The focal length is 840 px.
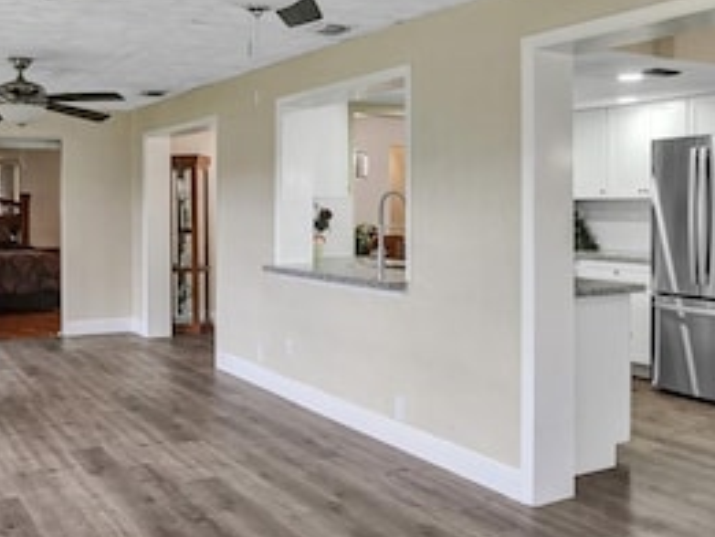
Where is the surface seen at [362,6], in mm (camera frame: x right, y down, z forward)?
(21, -1407, 4435)

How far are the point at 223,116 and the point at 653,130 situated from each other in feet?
11.8

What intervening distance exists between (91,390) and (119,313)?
3.05 metres

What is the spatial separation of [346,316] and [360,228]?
320cm

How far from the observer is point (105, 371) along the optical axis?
7.13m

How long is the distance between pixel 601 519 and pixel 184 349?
515 cm

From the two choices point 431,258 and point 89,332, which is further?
point 89,332

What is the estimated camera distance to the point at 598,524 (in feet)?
13.0

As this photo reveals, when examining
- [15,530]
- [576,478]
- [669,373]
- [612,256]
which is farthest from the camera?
[612,256]

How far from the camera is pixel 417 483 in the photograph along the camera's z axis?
4.43 meters

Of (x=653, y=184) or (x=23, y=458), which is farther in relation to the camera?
(x=653, y=184)

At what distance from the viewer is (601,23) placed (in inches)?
145

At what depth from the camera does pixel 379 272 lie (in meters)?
5.47

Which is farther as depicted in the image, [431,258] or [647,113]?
[647,113]

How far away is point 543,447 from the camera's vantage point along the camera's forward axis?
4180 millimetres

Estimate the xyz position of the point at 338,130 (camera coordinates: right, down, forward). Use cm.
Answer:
(-18, -121, 725)

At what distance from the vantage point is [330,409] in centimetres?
570

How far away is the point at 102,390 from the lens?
21.0 feet

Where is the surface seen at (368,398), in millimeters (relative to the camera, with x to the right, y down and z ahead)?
(51, 803, 5333)

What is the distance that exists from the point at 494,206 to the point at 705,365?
294 cm

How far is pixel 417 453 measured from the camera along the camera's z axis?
192 inches

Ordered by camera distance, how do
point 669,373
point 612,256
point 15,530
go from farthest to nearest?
point 612,256
point 669,373
point 15,530

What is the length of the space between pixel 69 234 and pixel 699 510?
6954mm
